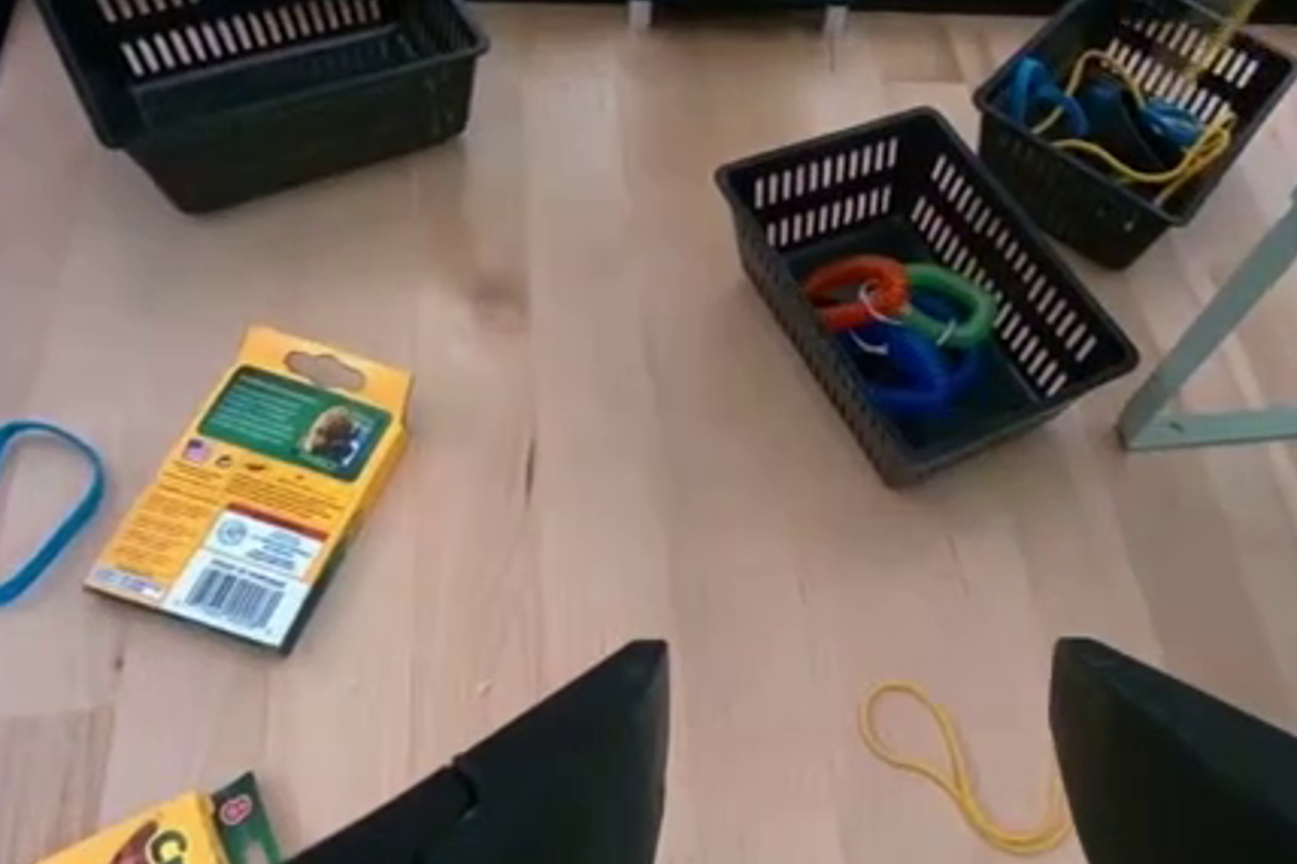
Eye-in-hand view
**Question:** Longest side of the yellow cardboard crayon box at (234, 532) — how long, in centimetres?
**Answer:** 11 centimeters end to end.

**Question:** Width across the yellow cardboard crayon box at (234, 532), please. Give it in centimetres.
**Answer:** The yellow cardboard crayon box at (234, 532): about 7 centimeters.

